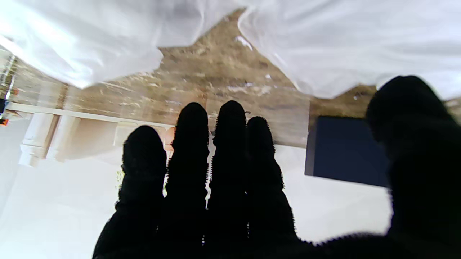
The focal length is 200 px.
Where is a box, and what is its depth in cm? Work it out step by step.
Pixel: (345, 150)
Edges: (345, 180), (353, 117)
Span in the image = √((353 − 345)² + (180 − 117)²) = 64 px
True span ≈ 7.5 cm
Depth = focal length × true span ÷ span in the image = 200 × 7.5 ÷ 64 = 23.4 cm
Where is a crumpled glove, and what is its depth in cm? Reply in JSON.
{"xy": [341, 43], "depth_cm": 11.3}
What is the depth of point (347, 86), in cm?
16.1
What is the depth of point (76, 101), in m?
0.408
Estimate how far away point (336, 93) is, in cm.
17.9
